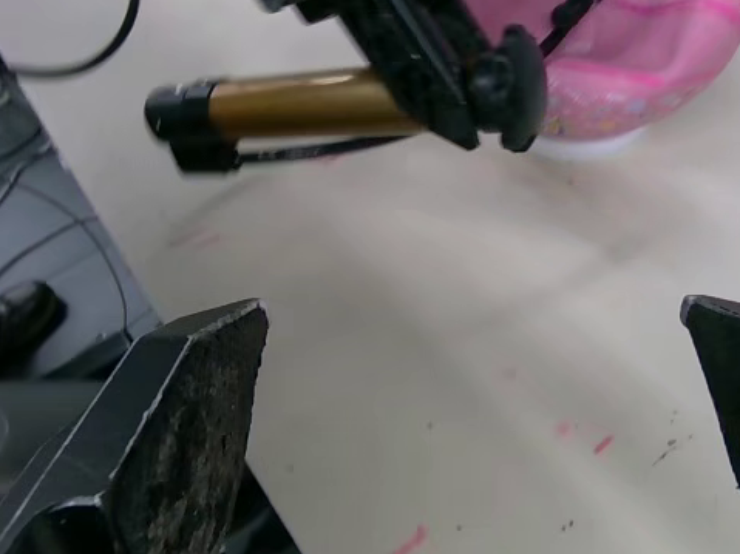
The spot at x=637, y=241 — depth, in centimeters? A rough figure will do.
31 centimeters
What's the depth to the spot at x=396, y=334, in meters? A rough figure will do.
0.30 meters
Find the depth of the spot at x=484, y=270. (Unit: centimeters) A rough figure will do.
31 centimeters
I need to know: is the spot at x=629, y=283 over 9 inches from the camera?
yes
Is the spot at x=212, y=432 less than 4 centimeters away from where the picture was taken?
no
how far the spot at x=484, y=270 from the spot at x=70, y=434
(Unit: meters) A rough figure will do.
0.26 meters
